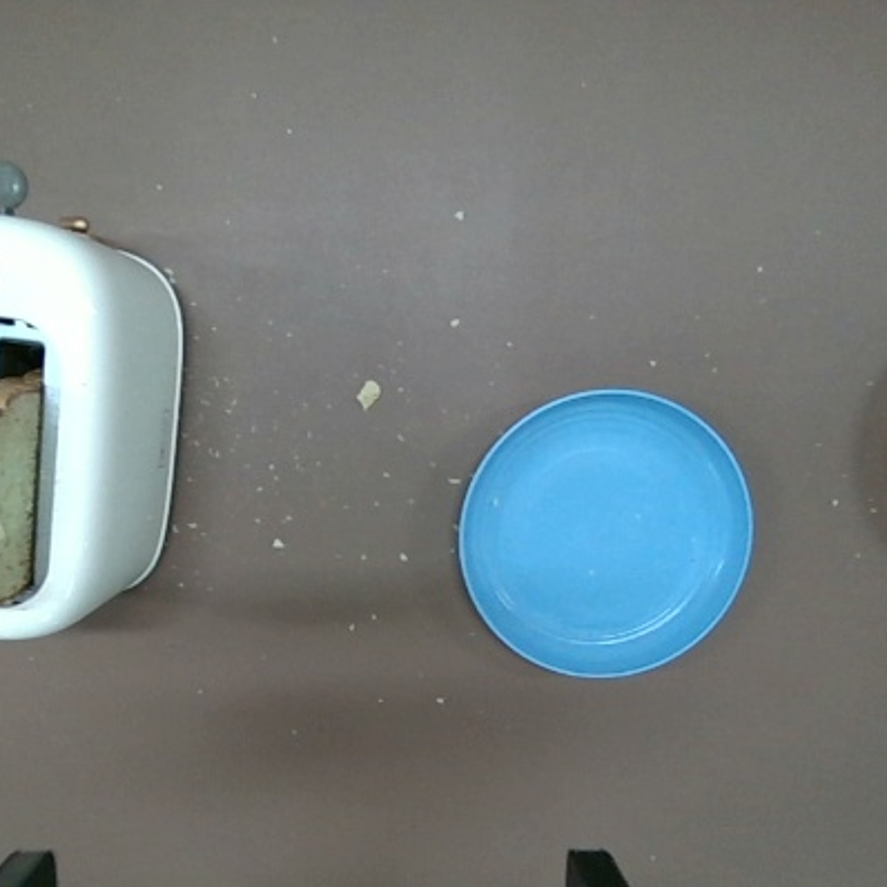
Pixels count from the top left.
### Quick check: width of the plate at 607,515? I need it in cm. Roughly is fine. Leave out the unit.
20

